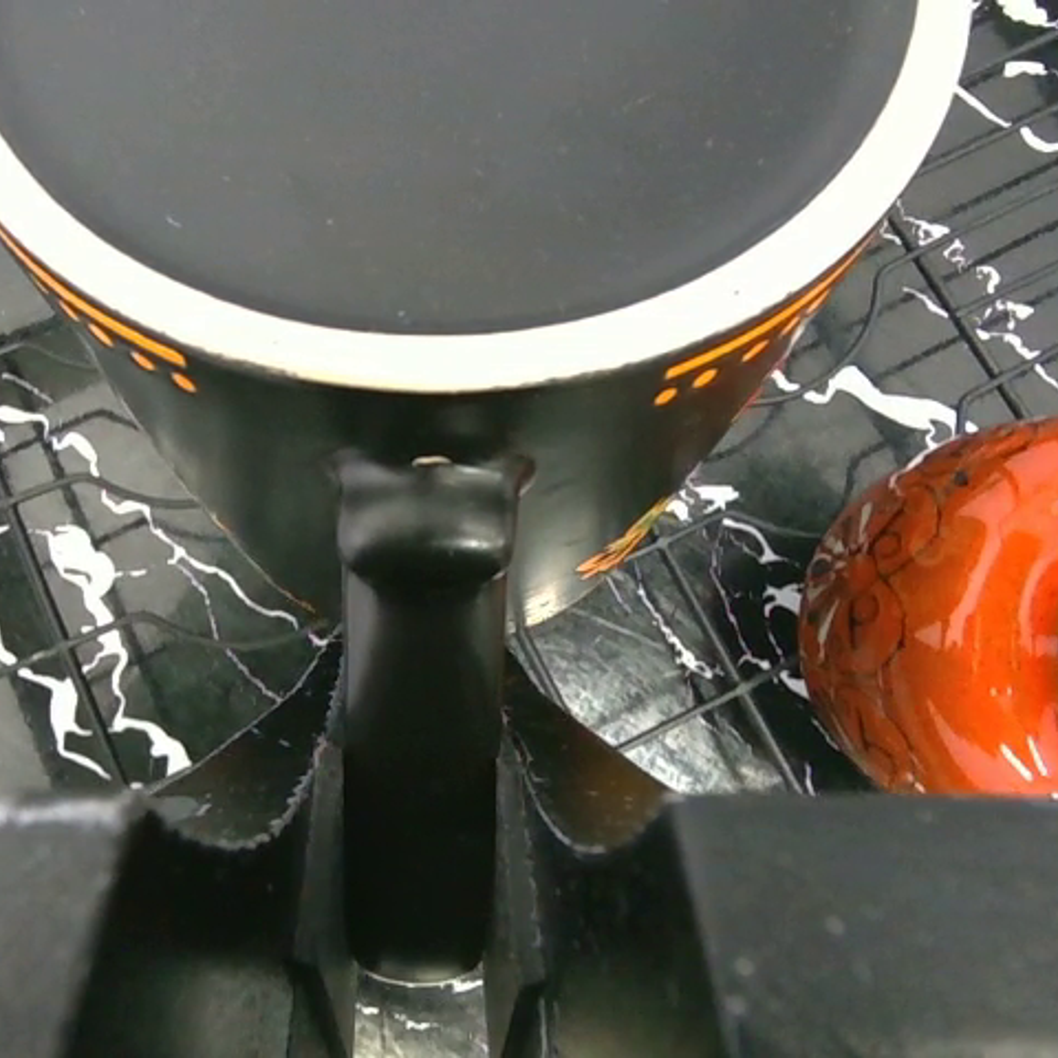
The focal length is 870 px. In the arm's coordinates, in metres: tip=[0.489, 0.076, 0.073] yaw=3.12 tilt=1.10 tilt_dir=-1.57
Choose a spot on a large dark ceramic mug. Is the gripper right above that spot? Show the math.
Large dark ceramic mug: pixel (422, 177)
Where the gripper would land: (419, 650)
Gap right in the picture ≈ 0.004 m
Gap up in the picture ≈ 0.033 m
Picture right, in the arm's axes = (cos(yaw), sin(yaw)) = (cos(3.12), sin(3.12)) = (-1.000, 0.022)
Picture up, in the arm's axes = (-sin(yaw), cos(yaw)) = (-0.022, -1.000)
Move = gap right × picture right + gap up × picture up = 0.004 × (-1.000, 0.022) + 0.033 × (-0.022, -1.000) = (-0.005, -0.033) m
New position = tip + move = (0.489, 0.076) + (-0.005, -0.033) = (0.484, 0.043) m
Length of the move = √((-0.005)² + (-0.033)²) = 0.033 m
Lined up (within 0.02 m)? 0.033 ≥ 0.02, so no
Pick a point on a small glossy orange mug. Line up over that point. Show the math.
Small glossy orange mug: pixel (973, 596)
Where the gripper would land: (419, 650)
Gap right in the picture ≈ 0.088 m
Gap up in the picture ≈ 0.006 m
Picture right, in the arm's axes = (cos(yaw), sin(yaw)) = (cos(3.12), sin(3.12)) = (-1.000, 0.022)
Picture up, in the arm's axes = (-sin(yaw), cos(yaw)) = (-0.022, -1.000)
Move = gap right × picture right + gap up × picture up = 0.088 × (-1.000, 0.022) + 0.006 × (-0.022, -1.000) = (-0.088, -0.004) m
New position = tip + move = (0.489, 0.076) + (-0.088, -0.004) = (0.401, 0.072) m
Length of the move = √((-0.088)² + (-0.004)²) = 0.088 m
Lined up already (within 0.02 m)? 0.088 ≥ 0.02, so no
